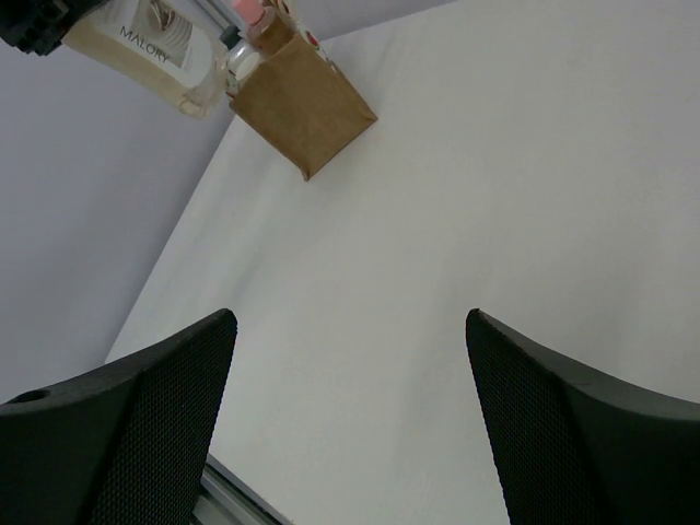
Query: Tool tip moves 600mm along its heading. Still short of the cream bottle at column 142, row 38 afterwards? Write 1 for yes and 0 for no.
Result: 0
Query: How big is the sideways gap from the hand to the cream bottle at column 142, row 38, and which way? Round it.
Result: Roughly 7in left.
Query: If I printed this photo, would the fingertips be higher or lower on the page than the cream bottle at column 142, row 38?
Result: In the photo, the fingertips appear lower than the cream bottle at column 142, row 38.
